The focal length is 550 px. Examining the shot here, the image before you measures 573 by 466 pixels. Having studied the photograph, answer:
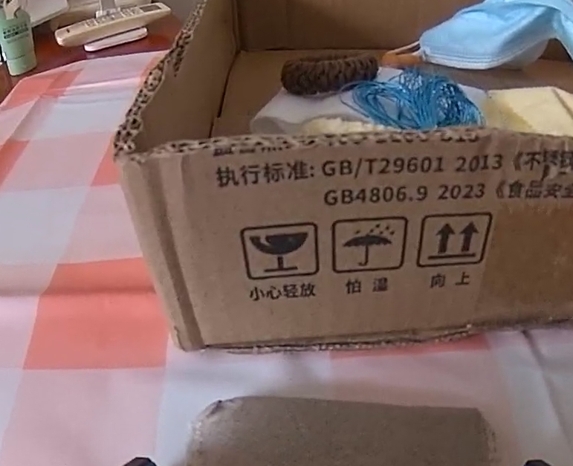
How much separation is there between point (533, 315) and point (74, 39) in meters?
0.583

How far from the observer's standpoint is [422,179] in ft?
0.455

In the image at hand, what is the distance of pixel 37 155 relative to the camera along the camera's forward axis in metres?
0.295

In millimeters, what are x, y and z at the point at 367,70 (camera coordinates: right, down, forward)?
(37, -79, 259)

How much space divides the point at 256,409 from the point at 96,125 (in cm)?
23.1

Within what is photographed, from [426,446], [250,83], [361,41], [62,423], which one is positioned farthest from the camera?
[361,41]

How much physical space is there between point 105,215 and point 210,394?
0.114 m

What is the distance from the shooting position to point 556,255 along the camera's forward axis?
15.7cm

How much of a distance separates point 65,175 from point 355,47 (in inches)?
8.04

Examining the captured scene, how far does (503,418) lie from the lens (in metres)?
0.156

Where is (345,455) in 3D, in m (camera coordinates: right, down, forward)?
(0.014, 0.056, 0.131)

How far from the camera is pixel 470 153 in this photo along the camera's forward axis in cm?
13.3

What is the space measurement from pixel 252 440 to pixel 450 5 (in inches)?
12.43

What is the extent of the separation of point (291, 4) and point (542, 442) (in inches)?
11.84

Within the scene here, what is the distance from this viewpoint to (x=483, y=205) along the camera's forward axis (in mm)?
145

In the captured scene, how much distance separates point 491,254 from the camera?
6.15 inches

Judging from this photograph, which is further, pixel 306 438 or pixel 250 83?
pixel 250 83

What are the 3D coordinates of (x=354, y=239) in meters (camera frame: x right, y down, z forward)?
(0.018, 0.002, 0.151)

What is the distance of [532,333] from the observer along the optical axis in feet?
0.597

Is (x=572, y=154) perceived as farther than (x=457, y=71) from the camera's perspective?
No

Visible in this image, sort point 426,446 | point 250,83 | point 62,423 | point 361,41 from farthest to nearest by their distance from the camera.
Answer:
point 361,41 → point 250,83 → point 62,423 → point 426,446

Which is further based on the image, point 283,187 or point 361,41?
point 361,41

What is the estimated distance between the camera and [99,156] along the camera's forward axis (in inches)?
11.40
